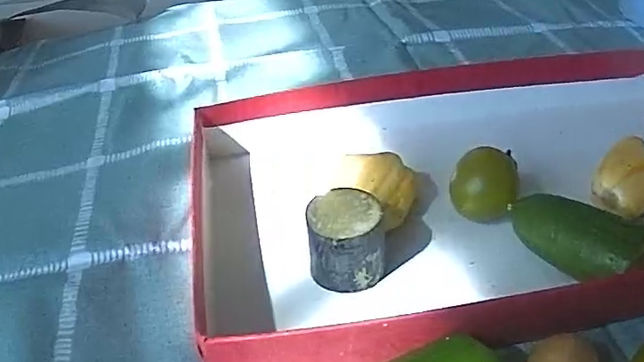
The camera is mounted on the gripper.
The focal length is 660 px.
To push the red box at [535, 304] off the nearer of the photo's left and right edges, which side of it do I poke, left or right? left
Starting your eye at the upright dark chunk in the image and moving it to the green tomato at [484, 185], does your gaze move left or right? right
With pixel x growing to the right, is the x of the green tomato at [484, 185] minus the x of the upright dark chunk positive or negative? positive
Sorting the green tomato at [484, 185] and the upright dark chunk by pixel row counted from the top, largest first, which ends up first in the list: the upright dark chunk or the green tomato at [484, 185]? the upright dark chunk
Would the red box at [535, 304] be cut away before the middle if you cropped the photo bit by bit from its left side? no
